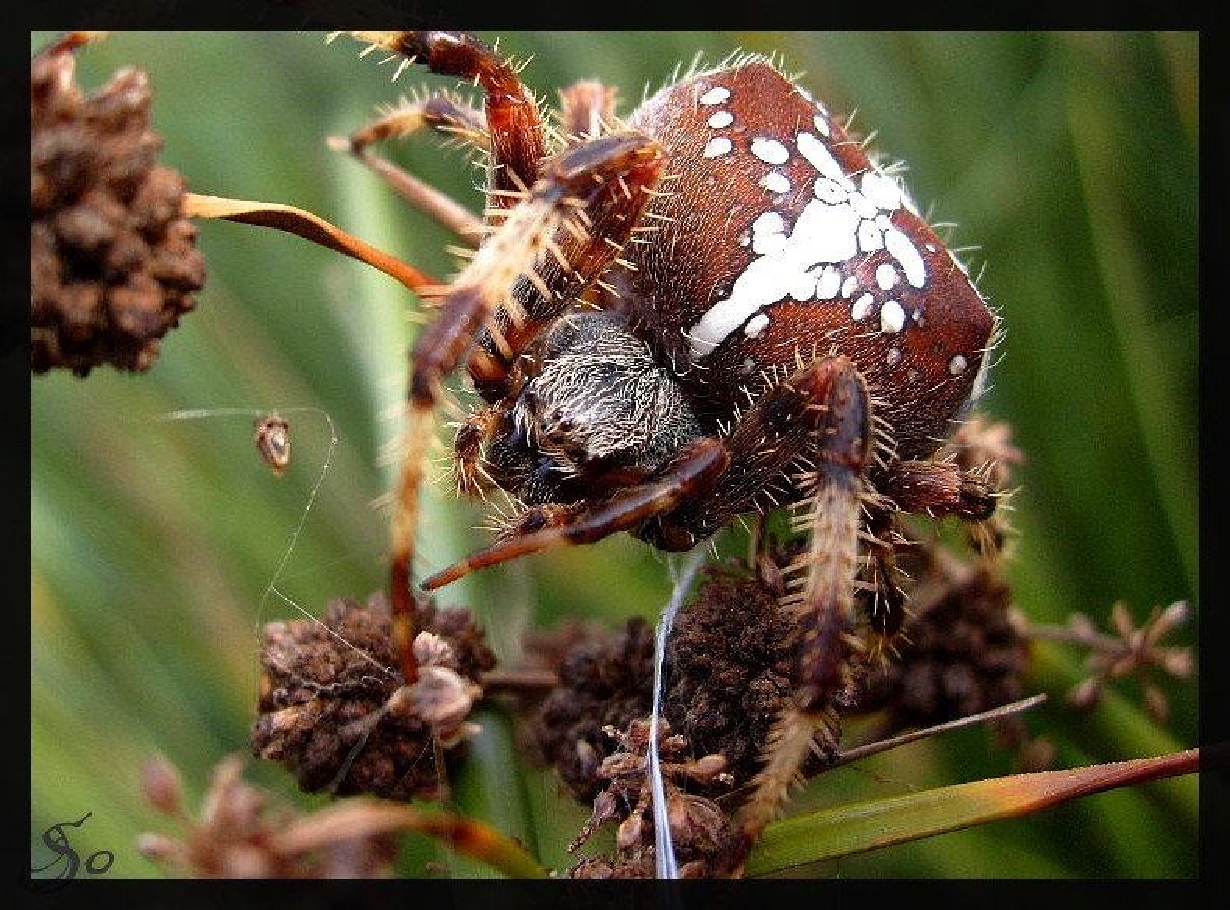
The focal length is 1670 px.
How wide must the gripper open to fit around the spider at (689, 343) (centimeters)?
1.6 cm

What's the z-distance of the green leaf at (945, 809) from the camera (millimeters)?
32 mm

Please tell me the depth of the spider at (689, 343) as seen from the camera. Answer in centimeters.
4.0 cm

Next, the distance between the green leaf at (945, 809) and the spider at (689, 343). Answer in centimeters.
1.3 cm

